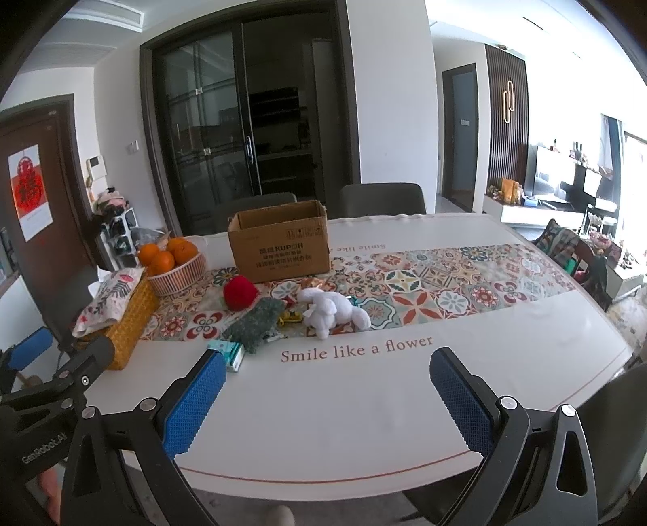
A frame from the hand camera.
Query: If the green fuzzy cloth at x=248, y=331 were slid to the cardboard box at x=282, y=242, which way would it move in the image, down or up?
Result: up
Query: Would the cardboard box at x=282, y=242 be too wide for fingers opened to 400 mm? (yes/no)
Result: No
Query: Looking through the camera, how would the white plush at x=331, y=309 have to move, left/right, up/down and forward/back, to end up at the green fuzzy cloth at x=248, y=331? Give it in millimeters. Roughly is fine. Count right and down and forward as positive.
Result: (-152, 42, -4)
